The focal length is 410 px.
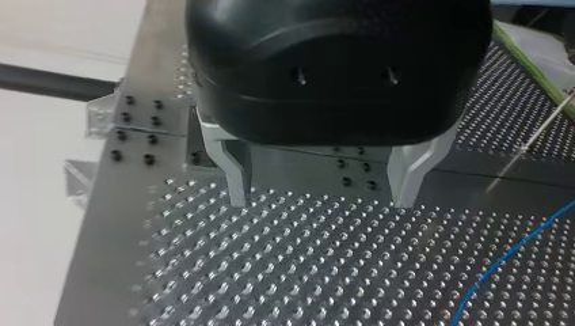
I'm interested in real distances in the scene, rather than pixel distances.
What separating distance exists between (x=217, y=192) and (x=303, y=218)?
0.289 feet

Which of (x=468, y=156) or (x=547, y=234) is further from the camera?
(x=468, y=156)

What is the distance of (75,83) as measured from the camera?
0.51 meters

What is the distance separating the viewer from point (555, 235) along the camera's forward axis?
505 mm

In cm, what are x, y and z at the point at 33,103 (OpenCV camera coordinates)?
(-28.8, -8.0, 45.9)

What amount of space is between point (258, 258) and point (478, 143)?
419 millimetres

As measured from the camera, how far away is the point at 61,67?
20.73 inches

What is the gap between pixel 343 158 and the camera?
1.632ft

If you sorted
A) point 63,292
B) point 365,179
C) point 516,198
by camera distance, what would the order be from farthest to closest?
1. point 516,198
2. point 365,179
3. point 63,292

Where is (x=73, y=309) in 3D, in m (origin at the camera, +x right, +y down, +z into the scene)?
(-0.150, 0.091, 0.284)

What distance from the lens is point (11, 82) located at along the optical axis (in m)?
0.49

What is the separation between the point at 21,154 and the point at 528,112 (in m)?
0.78

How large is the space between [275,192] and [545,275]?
1.008 feet

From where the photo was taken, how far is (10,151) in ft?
1.30

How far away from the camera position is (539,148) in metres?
0.66

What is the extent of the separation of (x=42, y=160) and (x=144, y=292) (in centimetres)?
19.0

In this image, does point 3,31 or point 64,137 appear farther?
point 3,31

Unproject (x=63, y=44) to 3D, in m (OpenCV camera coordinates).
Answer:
(-0.310, -0.178, 0.560)

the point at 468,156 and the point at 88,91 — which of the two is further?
the point at 468,156

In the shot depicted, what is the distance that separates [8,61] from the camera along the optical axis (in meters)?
0.51

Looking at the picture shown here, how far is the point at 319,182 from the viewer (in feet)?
1.49

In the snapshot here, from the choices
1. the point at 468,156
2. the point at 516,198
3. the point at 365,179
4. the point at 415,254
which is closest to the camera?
the point at 415,254

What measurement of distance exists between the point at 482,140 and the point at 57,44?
62.0 cm
